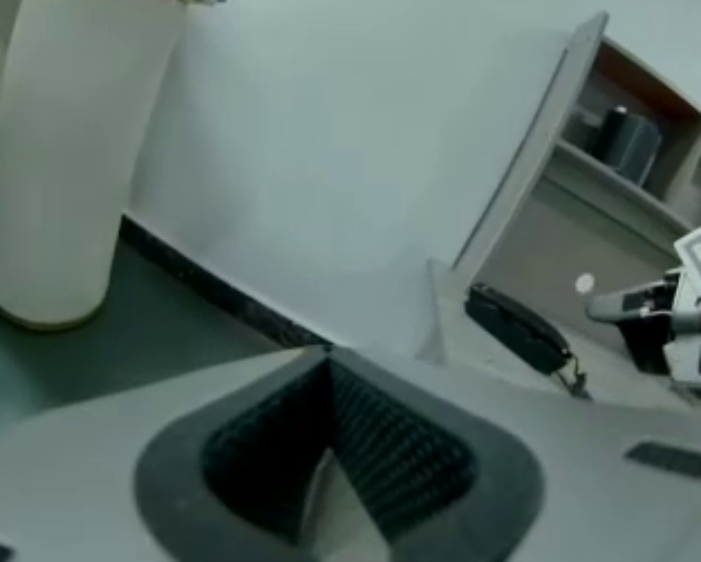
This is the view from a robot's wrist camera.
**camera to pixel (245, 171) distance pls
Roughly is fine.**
31 inches

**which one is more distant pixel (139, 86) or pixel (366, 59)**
pixel (366, 59)

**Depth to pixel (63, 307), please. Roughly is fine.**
23 inches

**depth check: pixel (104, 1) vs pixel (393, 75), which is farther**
pixel (393, 75)

